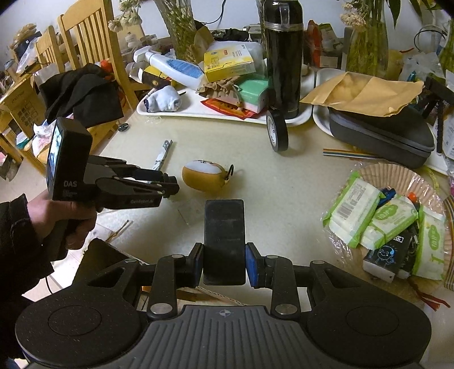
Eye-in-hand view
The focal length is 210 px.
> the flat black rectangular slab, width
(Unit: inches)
1.1
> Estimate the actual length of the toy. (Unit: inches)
2.9
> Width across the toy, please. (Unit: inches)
1.8
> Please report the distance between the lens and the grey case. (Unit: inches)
10.1
